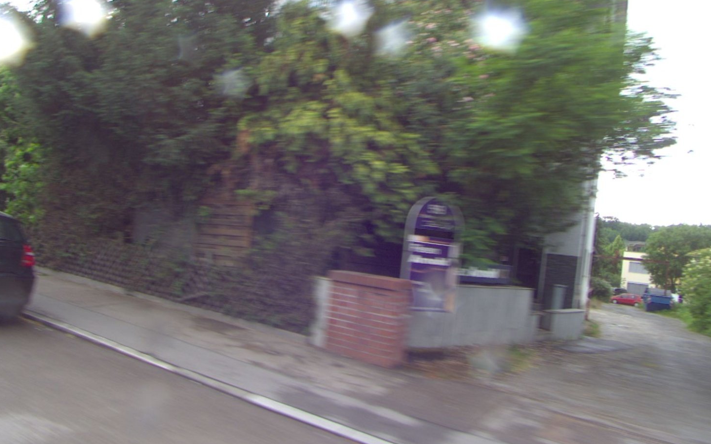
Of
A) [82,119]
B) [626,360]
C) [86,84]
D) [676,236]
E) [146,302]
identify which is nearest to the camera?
[86,84]

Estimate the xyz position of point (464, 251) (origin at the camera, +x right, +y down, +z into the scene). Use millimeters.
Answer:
(1860, 503, 8370)

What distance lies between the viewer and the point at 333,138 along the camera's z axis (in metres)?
6.61

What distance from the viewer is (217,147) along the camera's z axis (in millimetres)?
7486

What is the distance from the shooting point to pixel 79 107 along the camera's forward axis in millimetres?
7100

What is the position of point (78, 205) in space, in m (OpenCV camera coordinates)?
(-6.52, -0.37, 10.97)

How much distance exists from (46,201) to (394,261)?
714 cm

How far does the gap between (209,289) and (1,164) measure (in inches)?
291

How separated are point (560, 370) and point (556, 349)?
3.68m

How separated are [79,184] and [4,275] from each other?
454 cm

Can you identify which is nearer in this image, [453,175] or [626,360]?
[453,175]

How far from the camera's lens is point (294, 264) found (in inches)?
265

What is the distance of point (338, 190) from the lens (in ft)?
22.4

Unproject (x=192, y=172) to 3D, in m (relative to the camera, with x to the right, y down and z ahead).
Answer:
(-2.97, -0.87, 8.66)

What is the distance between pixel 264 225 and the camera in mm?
9478

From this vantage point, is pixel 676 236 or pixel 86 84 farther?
pixel 676 236

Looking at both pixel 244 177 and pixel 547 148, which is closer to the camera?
pixel 547 148

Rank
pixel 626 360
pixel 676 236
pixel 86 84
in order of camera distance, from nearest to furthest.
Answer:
pixel 86 84 < pixel 626 360 < pixel 676 236

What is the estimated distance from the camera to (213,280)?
7423 millimetres

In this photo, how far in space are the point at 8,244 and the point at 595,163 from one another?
1199 cm

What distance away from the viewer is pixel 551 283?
15.8 meters

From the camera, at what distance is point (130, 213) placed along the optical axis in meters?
10.3

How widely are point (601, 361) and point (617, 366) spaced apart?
0.44 metres
